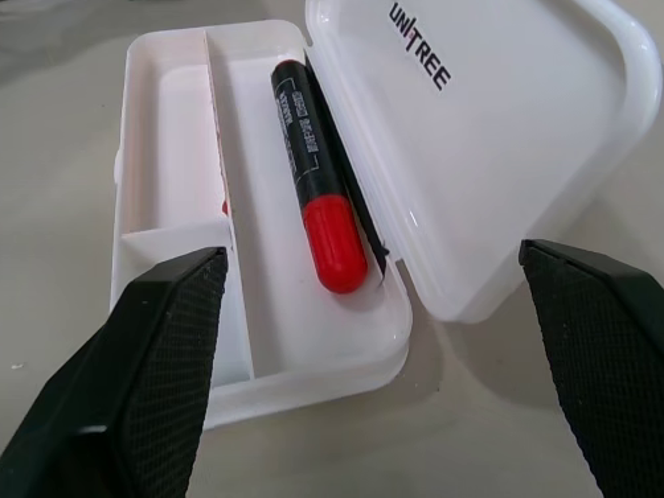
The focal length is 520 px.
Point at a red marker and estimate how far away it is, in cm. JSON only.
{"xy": [324, 204], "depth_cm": 17.0}
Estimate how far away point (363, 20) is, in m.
0.20
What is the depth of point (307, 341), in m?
0.15
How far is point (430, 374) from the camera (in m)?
0.15
